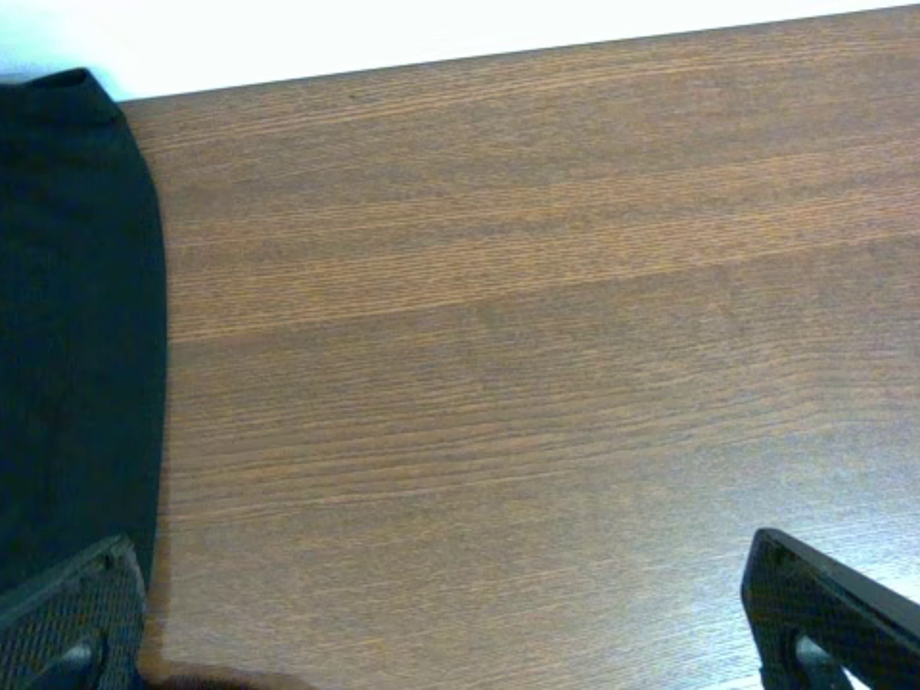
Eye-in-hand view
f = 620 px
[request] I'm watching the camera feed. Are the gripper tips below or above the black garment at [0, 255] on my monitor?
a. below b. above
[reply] a
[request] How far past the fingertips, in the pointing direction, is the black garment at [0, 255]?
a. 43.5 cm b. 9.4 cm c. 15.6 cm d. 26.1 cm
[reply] d
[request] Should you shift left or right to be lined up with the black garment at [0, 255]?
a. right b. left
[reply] b
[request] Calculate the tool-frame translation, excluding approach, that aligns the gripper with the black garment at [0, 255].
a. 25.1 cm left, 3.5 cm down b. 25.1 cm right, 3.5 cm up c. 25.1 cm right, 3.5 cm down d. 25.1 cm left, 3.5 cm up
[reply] a
